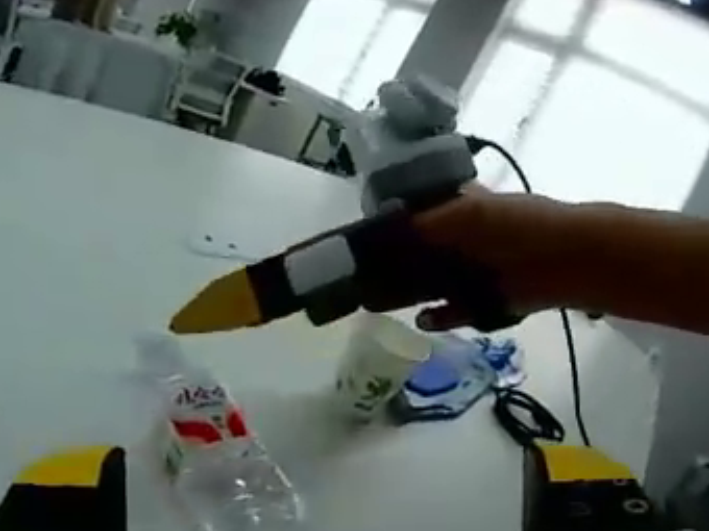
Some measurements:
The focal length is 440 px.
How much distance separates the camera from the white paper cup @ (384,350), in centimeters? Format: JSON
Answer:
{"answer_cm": 34}
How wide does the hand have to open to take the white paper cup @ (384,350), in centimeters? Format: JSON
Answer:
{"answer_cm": 6}
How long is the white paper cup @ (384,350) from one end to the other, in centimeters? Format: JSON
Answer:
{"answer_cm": 9}
